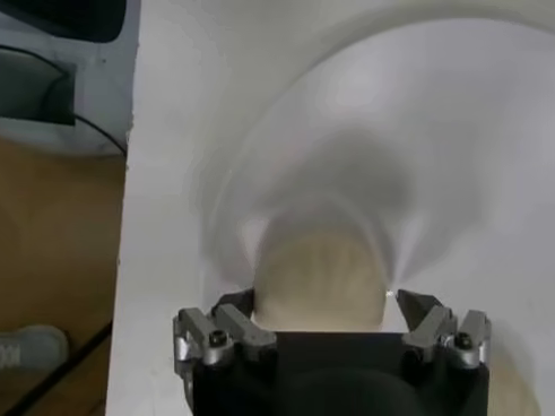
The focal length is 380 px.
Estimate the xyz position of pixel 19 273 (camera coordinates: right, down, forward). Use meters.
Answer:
(-0.703, 0.178, 1.083)

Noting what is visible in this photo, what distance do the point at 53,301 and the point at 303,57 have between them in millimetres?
1108

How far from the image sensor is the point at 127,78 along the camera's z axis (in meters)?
0.771

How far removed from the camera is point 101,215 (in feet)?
3.480

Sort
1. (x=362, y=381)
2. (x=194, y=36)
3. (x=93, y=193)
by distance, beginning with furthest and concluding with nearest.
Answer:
(x=93, y=193), (x=194, y=36), (x=362, y=381)

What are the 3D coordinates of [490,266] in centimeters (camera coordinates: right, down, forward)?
(13.7, 3.8, 23.0)

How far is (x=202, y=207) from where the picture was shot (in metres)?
0.245

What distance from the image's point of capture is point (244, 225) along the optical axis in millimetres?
227

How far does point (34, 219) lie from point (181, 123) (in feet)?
3.370

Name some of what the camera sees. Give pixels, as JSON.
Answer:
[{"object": "bun", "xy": [318, 271]}]

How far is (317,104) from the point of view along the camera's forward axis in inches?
8.59

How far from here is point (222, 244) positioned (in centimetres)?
22.6

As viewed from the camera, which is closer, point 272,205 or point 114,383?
point 272,205

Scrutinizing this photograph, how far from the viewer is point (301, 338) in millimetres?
162

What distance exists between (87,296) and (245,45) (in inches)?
40.54

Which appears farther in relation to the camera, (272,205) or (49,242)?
(49,242)

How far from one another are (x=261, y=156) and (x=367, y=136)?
6.6 cm

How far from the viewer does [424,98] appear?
8.65 inches
